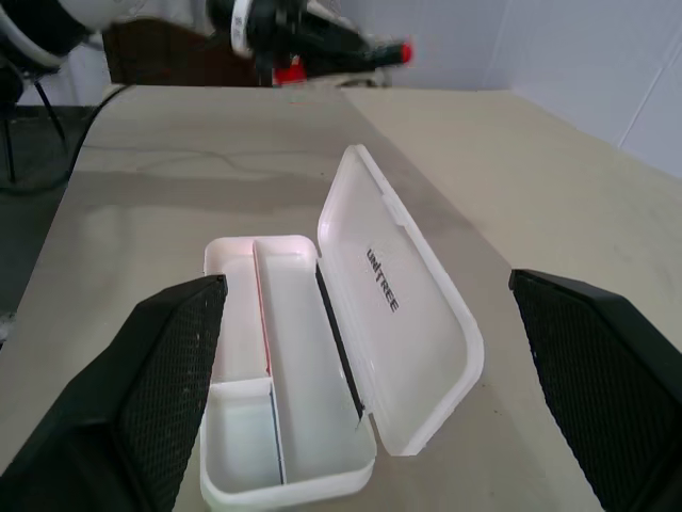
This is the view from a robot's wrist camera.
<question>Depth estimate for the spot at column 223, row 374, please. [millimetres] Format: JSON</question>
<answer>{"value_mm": 244}</answer>
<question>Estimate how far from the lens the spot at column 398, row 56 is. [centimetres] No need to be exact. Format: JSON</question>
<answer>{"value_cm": 27}</answer>
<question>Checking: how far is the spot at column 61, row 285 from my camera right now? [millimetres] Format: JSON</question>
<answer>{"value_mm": 284}</answer>
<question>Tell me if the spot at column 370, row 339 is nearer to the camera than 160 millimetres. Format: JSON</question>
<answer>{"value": false}</answer>
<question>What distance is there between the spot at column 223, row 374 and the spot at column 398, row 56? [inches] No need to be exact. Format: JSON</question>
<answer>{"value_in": 9}</answer>
